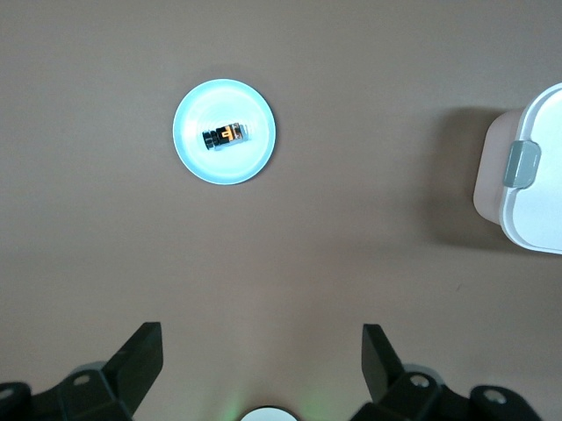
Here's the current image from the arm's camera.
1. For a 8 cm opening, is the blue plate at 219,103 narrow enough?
Nope
